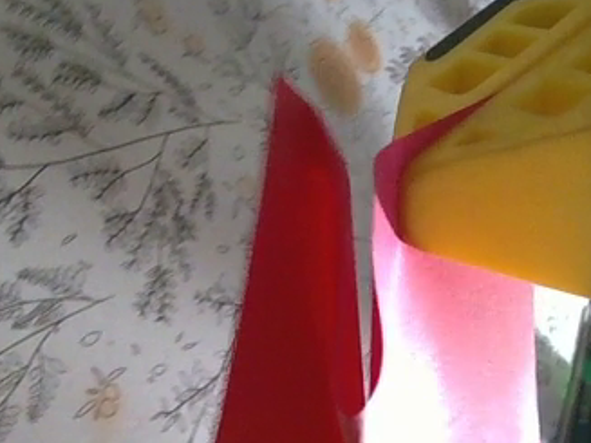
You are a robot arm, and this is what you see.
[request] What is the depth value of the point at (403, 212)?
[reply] Approximately 11.4 centimeters.
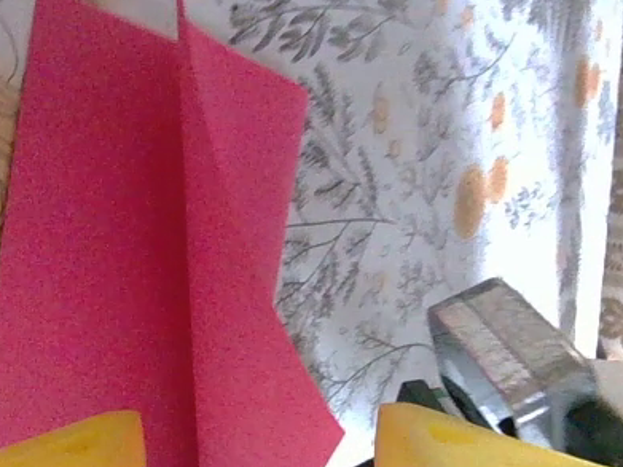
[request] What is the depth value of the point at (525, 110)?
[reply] Approximately 38.3 centimeters.
